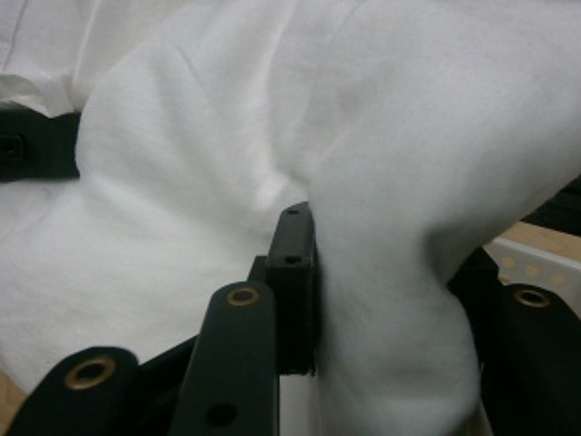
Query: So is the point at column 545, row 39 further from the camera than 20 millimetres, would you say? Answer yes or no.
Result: yes
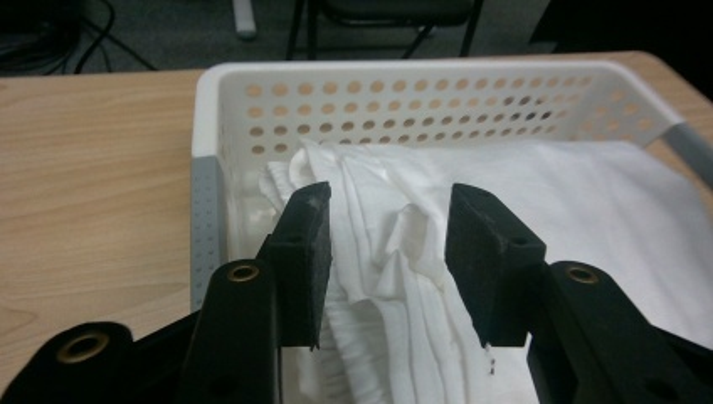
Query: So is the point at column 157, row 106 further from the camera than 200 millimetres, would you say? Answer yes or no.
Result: yes
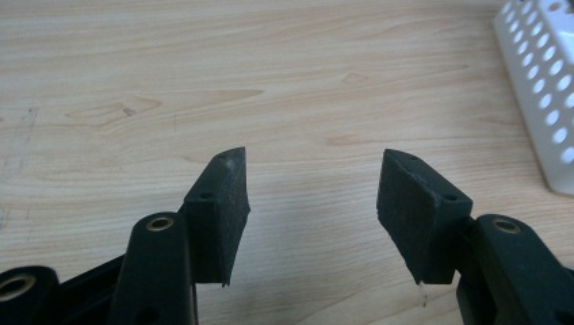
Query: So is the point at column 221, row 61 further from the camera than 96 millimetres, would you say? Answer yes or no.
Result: yes
